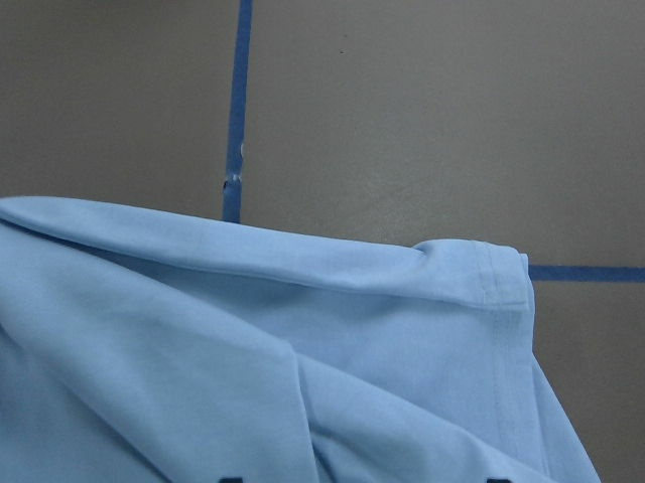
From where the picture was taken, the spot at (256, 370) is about 20.7 cm away.
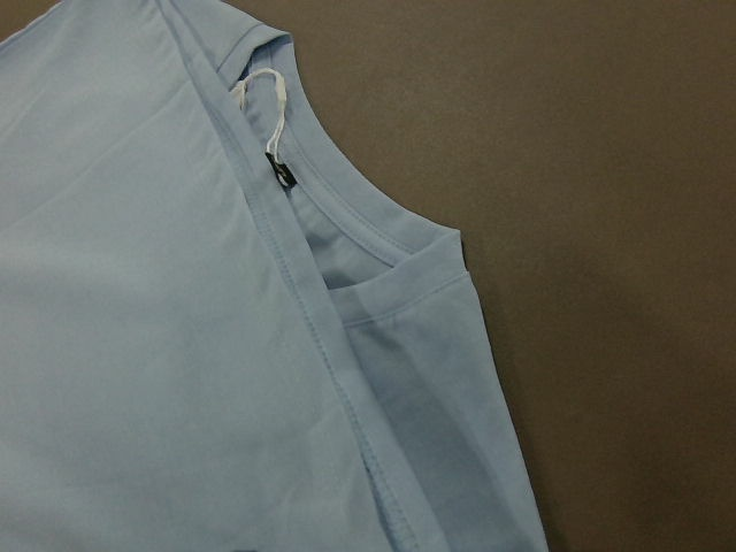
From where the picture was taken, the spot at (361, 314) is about 21.8 cm away.
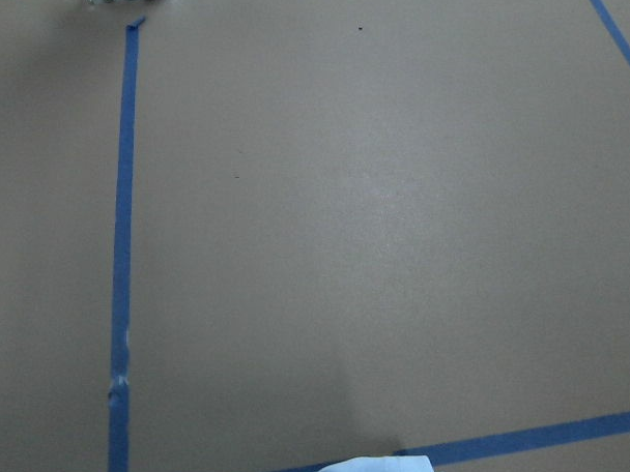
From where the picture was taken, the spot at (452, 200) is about 32.0 cm away.
